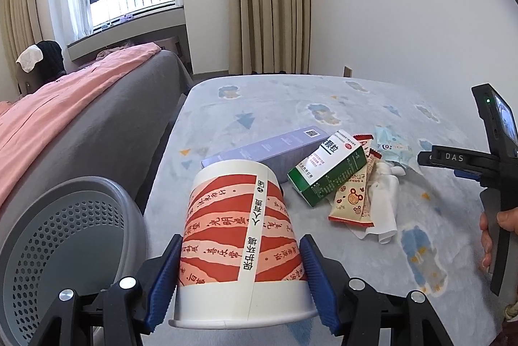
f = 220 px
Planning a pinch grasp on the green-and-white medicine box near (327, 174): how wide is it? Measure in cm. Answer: 4.6 cm.
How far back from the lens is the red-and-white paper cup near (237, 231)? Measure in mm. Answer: 90 mm.
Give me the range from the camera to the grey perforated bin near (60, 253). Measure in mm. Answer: 277 mm.
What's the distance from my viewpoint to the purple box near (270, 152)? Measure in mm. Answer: 225 mm.
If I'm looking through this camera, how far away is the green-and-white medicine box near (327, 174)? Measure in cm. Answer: 20.1 cm.
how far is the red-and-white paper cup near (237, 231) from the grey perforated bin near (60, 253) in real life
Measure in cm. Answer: 37.6 cm.
